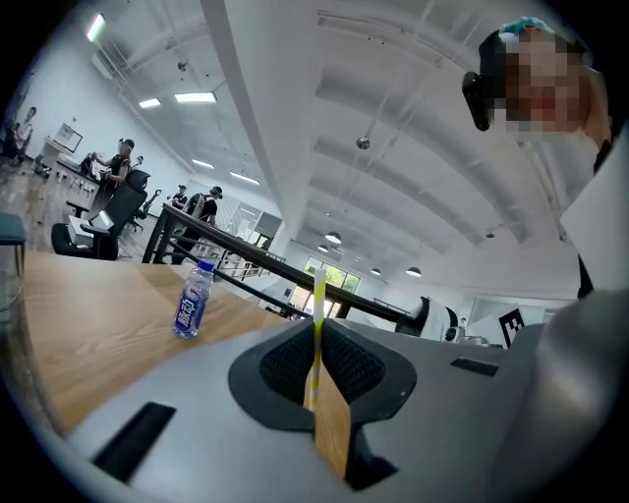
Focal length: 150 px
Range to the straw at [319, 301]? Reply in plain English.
The straw at [319, 301] appears at a camera distance of 0.3 feet.

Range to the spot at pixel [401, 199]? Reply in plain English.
The spot at pixel [401, 199] has a depth from the camera of 11.9 feet.

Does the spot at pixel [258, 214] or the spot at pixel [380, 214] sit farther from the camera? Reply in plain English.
Seen from the camera, of the spot at pixel [258, 214] and the spot at pixel [380, 214] the further one is the spot at pixel [258, 214].

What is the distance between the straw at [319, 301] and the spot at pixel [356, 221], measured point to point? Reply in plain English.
The straight-line distance between the straw at [319, 301] and the spot at pixel [356, 221] is 19.1 feet.

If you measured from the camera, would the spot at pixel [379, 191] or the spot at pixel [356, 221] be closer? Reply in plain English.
Between the spot at pixel [379, 191] and the spot at pixel [356, 221], the one that comes first in depth is the spot at pixel [379, 191].

